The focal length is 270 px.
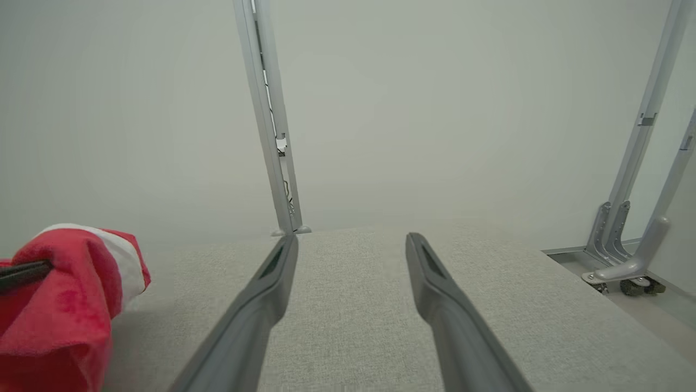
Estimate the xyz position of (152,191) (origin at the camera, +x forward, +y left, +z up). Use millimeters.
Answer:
(690, 502, 70)

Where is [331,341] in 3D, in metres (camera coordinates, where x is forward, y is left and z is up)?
(0.249, 0.014, -0.113)

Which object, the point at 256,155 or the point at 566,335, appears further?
the point at 256,155

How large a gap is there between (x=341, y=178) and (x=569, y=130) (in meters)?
0.631

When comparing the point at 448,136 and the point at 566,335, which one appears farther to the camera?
the point at 448,136

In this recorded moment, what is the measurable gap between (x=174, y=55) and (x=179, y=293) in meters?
0.538

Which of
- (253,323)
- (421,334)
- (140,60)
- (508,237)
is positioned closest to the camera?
(253,323)

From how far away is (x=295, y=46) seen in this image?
59.4cm

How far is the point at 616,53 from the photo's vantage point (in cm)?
62.9

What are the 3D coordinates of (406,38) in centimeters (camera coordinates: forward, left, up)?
(60.2, -13.5, 40.9)

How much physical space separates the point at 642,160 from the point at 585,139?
17.4 centimetres

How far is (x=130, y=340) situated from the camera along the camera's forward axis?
262 millimetres

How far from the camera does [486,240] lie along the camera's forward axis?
40.9 centimetres

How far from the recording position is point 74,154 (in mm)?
634

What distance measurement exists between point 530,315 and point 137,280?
1.211ft

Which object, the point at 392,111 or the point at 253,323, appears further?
the point at 392,111

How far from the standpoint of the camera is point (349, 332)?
257 millimetres

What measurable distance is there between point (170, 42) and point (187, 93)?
104 mm

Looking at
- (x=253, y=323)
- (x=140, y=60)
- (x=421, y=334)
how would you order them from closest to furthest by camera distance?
1. (x=253, y=323)
2. (x=421, y=334)
3. (x=140, y=60)

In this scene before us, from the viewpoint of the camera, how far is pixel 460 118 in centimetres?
68.4

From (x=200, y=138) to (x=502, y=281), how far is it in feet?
2.256

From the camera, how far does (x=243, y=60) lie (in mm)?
591

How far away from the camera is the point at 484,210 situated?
0.802 m
